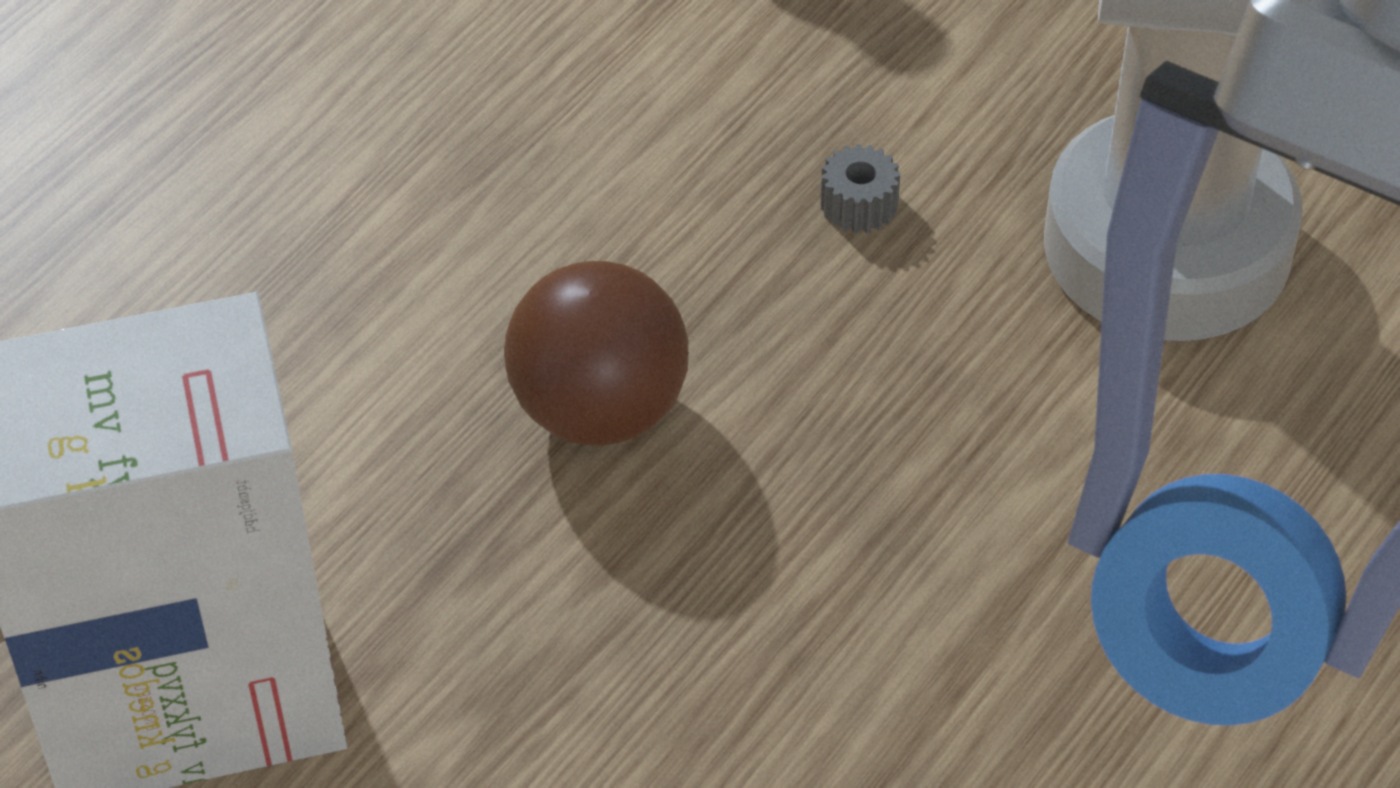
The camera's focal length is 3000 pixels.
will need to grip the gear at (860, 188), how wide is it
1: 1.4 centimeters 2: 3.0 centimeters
2
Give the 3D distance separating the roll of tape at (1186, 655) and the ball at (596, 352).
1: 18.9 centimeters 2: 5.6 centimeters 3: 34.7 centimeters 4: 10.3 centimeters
3
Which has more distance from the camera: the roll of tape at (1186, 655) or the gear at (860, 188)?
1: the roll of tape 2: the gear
2
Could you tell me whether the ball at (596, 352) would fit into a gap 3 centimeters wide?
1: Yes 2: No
2
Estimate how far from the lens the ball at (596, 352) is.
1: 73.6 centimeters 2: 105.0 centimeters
2
